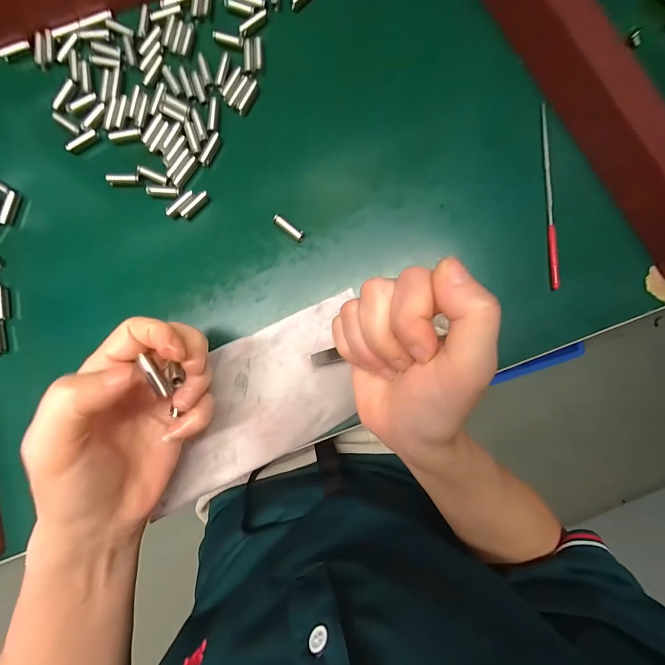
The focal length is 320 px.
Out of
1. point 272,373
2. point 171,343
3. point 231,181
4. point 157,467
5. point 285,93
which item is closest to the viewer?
point 171,343

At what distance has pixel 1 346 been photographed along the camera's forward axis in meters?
0.239

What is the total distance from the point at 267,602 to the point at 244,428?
0.331ft

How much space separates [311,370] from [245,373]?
49 mm

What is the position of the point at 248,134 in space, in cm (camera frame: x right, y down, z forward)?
(-14.2, -33.4, 54.8)

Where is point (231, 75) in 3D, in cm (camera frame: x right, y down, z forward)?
(-7.7, -19.6, 24.7)

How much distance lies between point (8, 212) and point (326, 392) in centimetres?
27.7

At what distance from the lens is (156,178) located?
249 millimetres

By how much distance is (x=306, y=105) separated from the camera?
535 mm

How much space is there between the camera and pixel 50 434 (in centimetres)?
13.1

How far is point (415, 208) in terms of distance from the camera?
0.553 metres

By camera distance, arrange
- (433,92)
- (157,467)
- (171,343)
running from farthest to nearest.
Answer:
(433,92)
(157,467)
(171,343)

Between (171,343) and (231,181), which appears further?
(231,181)

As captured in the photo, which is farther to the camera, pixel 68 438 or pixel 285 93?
pixel 285 93

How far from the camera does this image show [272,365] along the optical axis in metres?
0.234

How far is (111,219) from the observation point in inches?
23.16

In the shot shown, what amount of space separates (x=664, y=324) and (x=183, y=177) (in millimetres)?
1307

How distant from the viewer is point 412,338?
138mm

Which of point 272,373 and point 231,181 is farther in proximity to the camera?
point 231,181

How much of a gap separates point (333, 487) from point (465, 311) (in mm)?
263

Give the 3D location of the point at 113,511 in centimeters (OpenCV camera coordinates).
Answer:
(-11.2, 9.1, 16.6)

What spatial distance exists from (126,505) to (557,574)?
26.1 cm

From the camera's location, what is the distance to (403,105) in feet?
1.648
